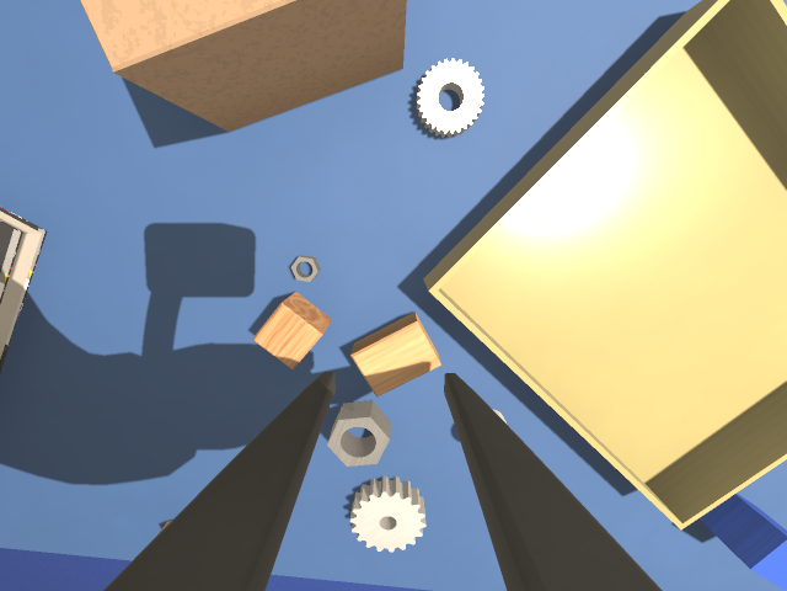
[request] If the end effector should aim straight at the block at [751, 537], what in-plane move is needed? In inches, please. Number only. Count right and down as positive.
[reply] +8.5, +4.2
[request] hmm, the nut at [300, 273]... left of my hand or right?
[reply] left
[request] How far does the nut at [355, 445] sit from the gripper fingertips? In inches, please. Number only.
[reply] 2.8
